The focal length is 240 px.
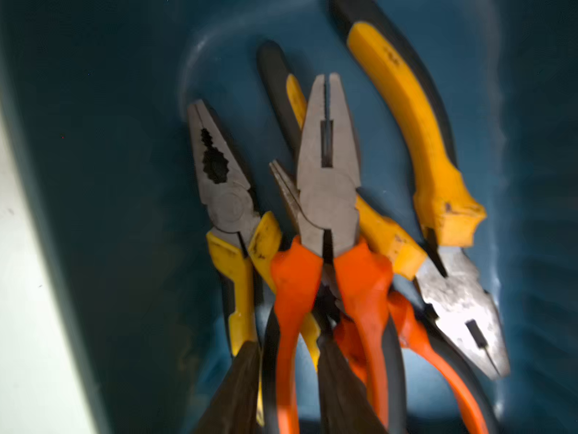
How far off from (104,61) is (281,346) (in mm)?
110

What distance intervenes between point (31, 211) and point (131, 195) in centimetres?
2.8

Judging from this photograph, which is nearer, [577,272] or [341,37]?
[577,272]

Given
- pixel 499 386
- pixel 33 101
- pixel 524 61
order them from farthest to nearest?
pixel 499 386
pixel 524 61
pixel 33 101

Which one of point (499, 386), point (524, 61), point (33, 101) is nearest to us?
point (33, 101)

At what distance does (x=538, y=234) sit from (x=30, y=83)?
0.17 m

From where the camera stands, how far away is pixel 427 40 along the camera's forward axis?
9.9 cm

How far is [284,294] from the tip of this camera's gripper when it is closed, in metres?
0.02

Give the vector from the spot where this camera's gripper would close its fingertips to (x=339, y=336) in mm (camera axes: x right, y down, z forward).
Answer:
(22, 0, 13)

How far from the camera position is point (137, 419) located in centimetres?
7.9

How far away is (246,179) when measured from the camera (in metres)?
0.11

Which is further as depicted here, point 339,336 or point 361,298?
point 339,336

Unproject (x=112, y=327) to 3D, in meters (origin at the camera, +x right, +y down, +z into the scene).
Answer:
(-0.055, 0.032, 0.076)

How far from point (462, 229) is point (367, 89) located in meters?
0.07

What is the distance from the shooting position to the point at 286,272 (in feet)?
0.30

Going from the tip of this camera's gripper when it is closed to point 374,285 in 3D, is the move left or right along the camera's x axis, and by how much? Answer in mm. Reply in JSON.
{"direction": "right", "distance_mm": 29}

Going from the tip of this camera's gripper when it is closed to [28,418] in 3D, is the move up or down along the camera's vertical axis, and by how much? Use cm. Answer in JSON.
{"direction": "down", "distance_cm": 7.6}

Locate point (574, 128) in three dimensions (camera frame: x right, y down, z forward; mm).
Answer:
(90, -26, 75)

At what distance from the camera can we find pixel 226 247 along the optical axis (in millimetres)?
112

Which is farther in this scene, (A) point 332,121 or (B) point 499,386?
(B) point 499,386

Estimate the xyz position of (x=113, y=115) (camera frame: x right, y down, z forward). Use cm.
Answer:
(-6.0, -3.2, 8.3)

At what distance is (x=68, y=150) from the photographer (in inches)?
2.76

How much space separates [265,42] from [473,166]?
103 mm

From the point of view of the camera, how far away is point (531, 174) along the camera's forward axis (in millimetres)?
90

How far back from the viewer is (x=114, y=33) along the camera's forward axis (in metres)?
0.08

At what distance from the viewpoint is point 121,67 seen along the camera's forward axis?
0.274 feet

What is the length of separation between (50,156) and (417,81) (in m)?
0.12
